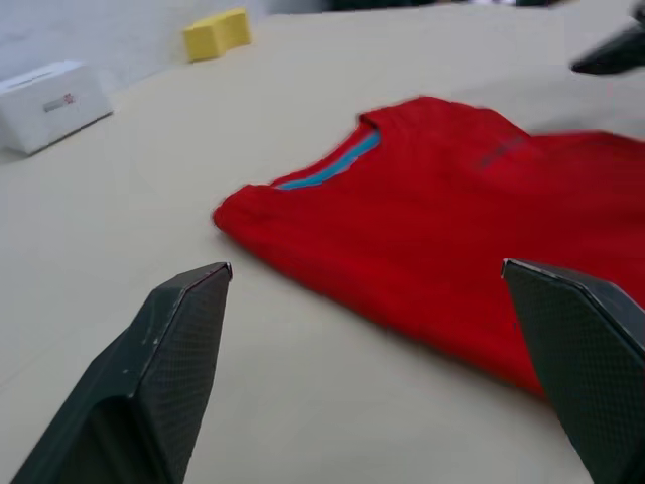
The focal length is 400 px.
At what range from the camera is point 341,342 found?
0.608 feet

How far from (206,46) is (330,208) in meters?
0.591

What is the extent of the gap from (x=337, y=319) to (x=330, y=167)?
16.0 cm

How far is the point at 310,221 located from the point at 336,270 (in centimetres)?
5.5

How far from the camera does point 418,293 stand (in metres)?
0.195

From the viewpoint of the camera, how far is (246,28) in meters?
0.768

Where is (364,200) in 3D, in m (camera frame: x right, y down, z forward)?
(0.029, -0.029, 0.278)

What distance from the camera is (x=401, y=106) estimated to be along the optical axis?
0.391m

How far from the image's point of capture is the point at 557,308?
0.251 feet

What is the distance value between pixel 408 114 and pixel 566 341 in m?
0.334

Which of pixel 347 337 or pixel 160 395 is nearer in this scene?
pixel 160 395

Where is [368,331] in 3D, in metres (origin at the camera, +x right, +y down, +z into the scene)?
(0.021, 0.043, 0.188)

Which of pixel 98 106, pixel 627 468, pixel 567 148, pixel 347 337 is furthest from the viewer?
pixel 98 106

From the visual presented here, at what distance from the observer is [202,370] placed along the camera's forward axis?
0.077 metres

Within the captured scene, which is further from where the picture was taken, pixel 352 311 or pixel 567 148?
pixel 567 148

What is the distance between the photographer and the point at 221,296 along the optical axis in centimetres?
9.3

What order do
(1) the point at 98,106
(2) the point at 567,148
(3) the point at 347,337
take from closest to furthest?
(3) the point at 347,337
(2) the point at 567,148
(1) the point at 98,106

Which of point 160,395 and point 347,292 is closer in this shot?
point 160,395

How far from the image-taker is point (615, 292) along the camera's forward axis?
0.070 meters

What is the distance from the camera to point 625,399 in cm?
6.0

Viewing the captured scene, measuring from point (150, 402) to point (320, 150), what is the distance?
1.035 ft

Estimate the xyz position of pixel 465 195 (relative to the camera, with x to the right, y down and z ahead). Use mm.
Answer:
(95, -31, 265)
